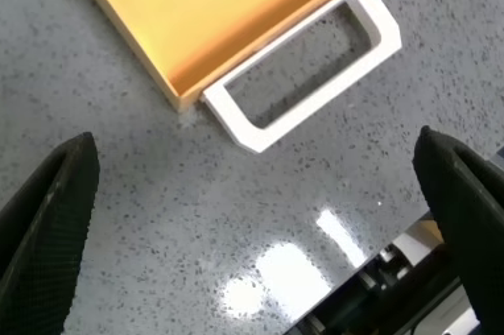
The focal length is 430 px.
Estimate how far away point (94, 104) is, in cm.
31.5
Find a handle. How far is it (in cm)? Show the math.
Location: (252, 137)
Endpoints: (224, 126), (387, 10)
Span in pixels = √((387 - 224)² + (126 - 10)²) = 200 px
True span ≈ 14.7 cm
Distance from the camera = focal length × true span / span in pixels = 430 × 14.7 / 200 = 31.6 cm
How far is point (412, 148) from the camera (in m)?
0.339
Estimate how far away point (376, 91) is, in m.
0.339
